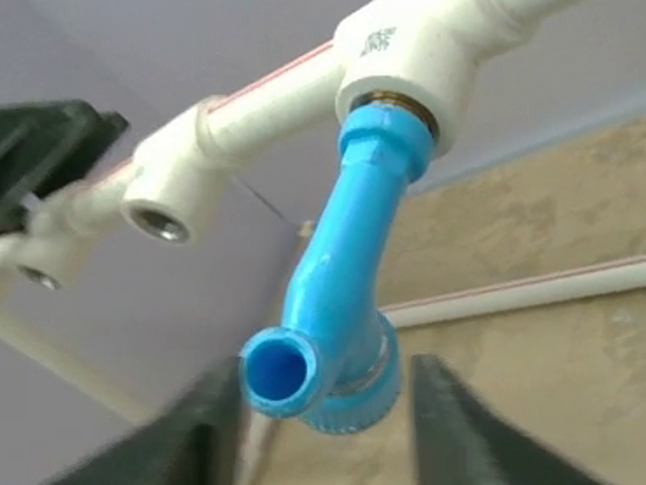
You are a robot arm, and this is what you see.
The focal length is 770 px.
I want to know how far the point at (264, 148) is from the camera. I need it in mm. 325 mm
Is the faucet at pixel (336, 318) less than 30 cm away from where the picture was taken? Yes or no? yes
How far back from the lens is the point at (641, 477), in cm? 51.3 cm
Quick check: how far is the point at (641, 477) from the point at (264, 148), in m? 0.369 m
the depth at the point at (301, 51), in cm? 86.0 cm
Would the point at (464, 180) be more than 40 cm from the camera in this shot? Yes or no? yes
